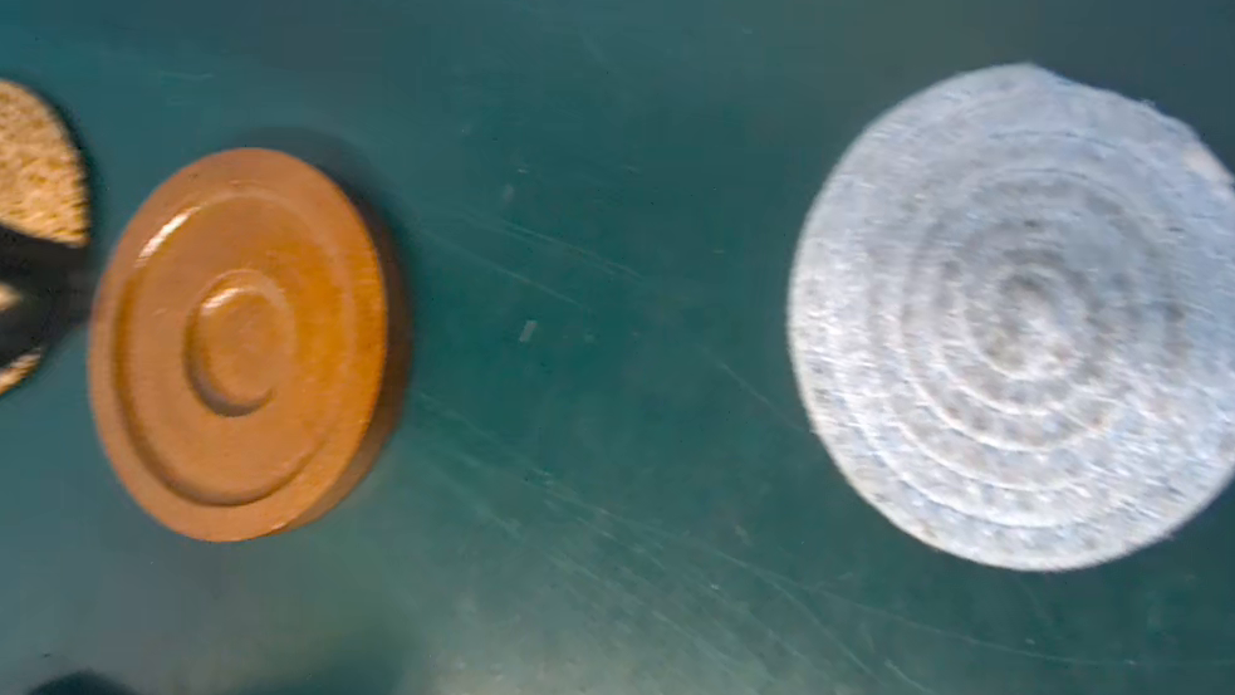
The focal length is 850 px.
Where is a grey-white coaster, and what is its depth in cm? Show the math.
Position in the image: (1034, 316)
Edges: (957, 555), (1112, 90)
Apparent size = √((1112 - 957)² + (555 - 90)²) = 490 px
True size ≈ 10.6 cm
Distance = focal length · true size / apparent size = 850 · 10.6 / 490 = 18.4 cm
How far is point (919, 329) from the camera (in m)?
0.202
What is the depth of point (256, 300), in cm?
25.3
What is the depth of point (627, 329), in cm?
22.5
